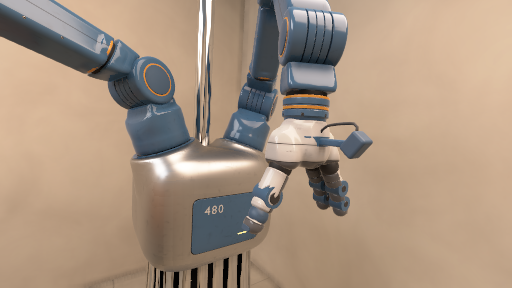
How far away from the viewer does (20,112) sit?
1.191 metres

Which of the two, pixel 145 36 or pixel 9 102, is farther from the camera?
pixel 145 36

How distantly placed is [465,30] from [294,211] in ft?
3.730

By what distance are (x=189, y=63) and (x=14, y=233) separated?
4.690 feet

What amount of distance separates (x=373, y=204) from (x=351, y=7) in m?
0.948

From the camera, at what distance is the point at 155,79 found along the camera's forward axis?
0.516 metres

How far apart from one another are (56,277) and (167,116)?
60.06 inches

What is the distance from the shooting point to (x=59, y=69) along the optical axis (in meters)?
1.266

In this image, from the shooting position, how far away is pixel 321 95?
10.66 inches

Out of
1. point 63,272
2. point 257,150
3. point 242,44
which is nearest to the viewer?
point 257,150

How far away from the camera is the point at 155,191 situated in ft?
1.583

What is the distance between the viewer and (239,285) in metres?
0.647

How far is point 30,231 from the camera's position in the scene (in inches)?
49.25

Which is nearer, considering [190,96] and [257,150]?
[257,150]

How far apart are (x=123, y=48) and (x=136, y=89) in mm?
85

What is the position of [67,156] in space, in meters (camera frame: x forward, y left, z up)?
(1.317, 1.103, -0.073)

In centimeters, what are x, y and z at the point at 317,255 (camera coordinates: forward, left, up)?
(126.2, -34.5, -62.6)

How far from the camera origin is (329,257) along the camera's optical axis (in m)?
1.198

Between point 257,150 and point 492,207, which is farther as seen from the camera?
point 492,207

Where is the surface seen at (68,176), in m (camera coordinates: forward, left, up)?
(1.327, 1.106, -0.192)

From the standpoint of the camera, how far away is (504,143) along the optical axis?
687mm

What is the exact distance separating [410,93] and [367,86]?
0.609ft

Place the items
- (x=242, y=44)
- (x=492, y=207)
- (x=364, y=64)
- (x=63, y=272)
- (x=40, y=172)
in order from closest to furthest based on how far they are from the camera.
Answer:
1. (x=492, y=207)
2. (x=364, y=64)
3. (x=40, y=172)
4. (x=63, y=272)
5. (x=242, y=44)
